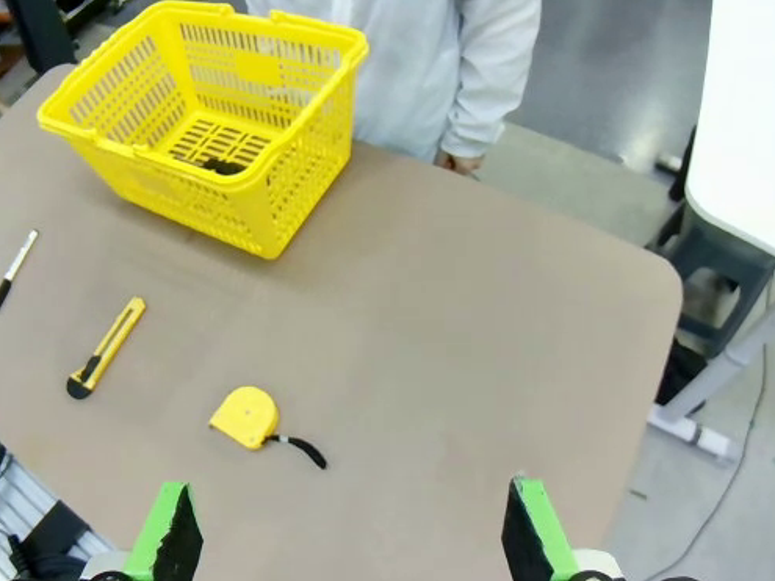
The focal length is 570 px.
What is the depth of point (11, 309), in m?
0.701
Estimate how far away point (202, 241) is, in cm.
70.8
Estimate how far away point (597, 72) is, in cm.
206.7
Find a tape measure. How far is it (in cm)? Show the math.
Position in the image: (246, 415)
Edges: (224, 400), (326, 462)
Size in pixels = √((326 − 224)² + (462 − 400)²) = 119 px
Real size ≈ 12.2 cm
Distance from the camera = focal length × real size / size in pixels = 570 × 12.2 / 119 = 58.4 cm
